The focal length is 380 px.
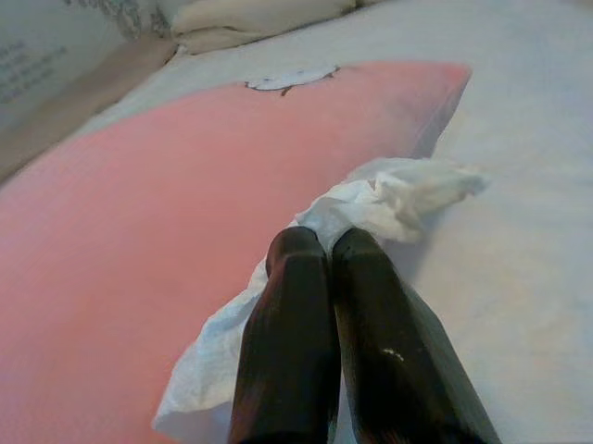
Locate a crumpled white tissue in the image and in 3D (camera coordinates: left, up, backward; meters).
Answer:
(398, 198), at (-0.029, 0.006, -0.110)

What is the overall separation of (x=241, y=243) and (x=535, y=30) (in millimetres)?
583

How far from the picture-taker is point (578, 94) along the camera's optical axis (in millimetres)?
369

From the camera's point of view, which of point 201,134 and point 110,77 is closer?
point 201,134

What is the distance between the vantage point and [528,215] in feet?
0.870

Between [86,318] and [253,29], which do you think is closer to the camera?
[86,318]

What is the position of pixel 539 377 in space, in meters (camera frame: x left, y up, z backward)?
(-0.118, -0.078, -0.184)

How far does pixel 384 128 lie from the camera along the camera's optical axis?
20.5 cm

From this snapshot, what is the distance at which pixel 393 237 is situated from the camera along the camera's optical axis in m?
0.105

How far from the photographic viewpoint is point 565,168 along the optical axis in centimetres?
29.2

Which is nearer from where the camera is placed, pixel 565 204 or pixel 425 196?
pixel 425 196

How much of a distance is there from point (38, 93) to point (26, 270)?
0.799 m

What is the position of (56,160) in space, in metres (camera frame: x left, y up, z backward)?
(0.124, 0.030, -0.192)

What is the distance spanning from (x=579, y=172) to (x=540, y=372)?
176 mm

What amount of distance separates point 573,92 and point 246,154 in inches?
14.58

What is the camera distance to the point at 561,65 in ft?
1.394

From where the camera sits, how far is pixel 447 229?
274mm

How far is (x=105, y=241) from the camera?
0.144 m
